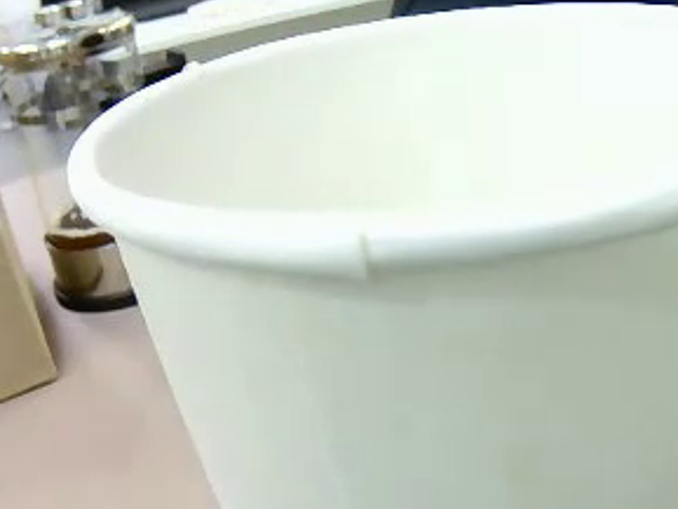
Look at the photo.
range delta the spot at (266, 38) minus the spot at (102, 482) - 116.9 cm.
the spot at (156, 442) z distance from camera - 39.1 cm.
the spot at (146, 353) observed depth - 47.0 cm.
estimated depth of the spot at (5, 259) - 42.7 cm.
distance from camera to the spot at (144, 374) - 44.8 cm.
